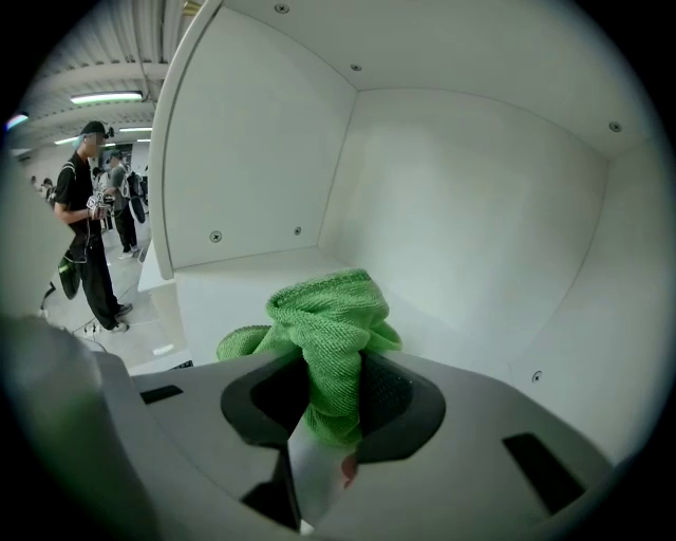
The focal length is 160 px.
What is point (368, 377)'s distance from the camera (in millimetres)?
82

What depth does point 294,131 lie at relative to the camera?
173 mm

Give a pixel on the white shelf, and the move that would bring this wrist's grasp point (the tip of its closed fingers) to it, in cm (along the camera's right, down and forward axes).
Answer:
(228, 283), offset (-11.9, -3.6, 5.6)

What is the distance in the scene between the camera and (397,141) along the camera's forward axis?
18.9cm

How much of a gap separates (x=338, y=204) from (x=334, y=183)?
1.59 inches

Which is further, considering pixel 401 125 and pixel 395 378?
pixel 401 125

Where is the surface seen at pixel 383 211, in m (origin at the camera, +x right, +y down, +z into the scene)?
(0.069, -0.085, 0.227)

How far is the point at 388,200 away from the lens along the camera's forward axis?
0.220m

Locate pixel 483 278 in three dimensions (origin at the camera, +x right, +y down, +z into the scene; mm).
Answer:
(179, 12, 157)

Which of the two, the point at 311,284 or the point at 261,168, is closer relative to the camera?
the point at 311,284

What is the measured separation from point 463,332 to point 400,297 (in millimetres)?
105

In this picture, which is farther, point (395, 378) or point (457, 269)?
point (457, 269)

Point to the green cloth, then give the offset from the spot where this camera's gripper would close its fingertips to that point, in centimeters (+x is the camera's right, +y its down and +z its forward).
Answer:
(331, 328), offset (0.3, -2.1, -2.3)

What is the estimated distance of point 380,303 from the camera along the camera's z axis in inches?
4.02

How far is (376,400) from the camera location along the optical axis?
0.073 metres

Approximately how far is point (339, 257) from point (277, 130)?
0.220m

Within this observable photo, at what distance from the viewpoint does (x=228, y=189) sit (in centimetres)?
15.7

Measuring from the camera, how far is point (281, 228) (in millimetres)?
240

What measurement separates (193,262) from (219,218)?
6.5 cm
